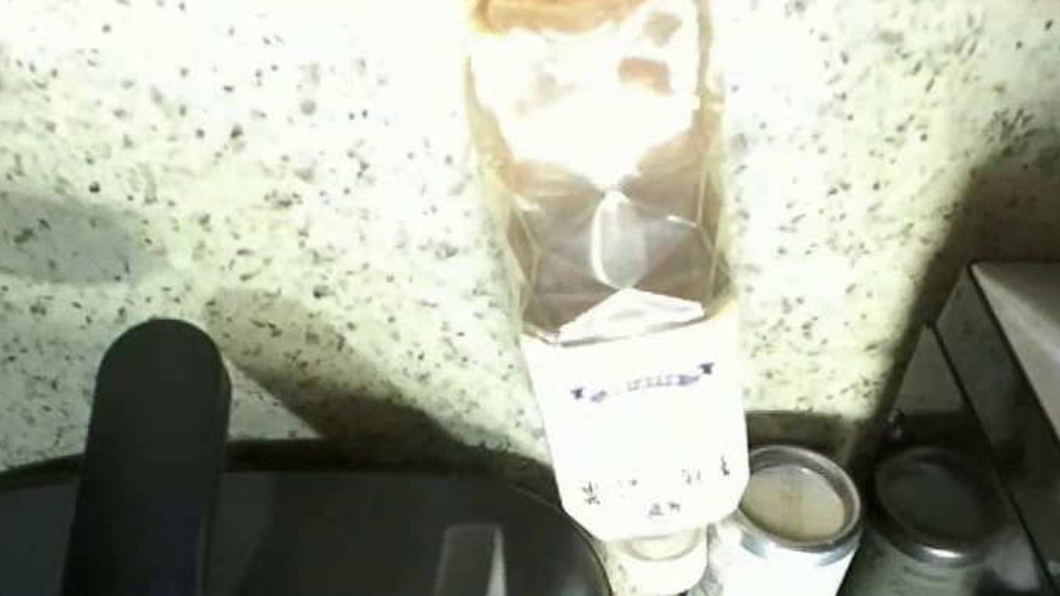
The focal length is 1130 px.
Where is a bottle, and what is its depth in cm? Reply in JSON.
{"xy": [591, 90], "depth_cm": 25.9}
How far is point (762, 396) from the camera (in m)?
0.397
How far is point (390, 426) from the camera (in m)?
0.389
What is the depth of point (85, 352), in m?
0.353
